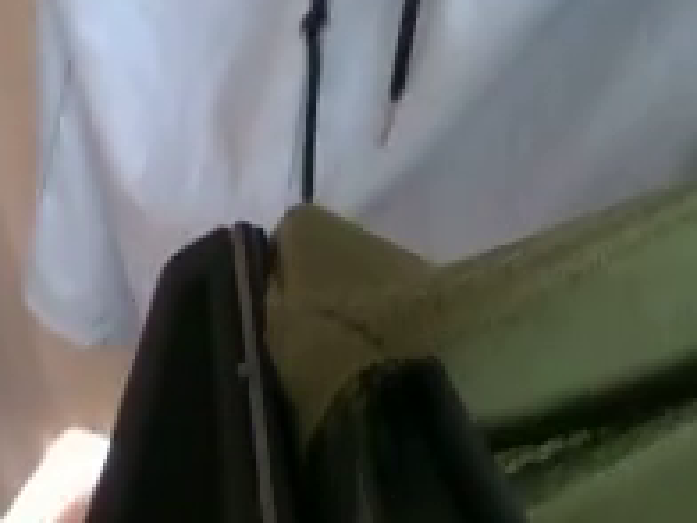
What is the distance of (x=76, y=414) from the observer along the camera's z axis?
1.047 m

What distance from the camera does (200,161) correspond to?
1.762 ft

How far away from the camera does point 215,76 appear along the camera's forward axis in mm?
507

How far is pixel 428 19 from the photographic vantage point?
0.398m

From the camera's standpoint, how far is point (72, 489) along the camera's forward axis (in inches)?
43.34

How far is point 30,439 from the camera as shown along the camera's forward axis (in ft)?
3.368

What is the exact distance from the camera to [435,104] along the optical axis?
0.412 m

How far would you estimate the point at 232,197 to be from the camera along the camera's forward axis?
54.3 centimetres

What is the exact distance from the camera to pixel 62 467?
3.534 ft

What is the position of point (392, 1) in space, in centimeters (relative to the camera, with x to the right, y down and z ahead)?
(1.3, -9.0, 41.2)
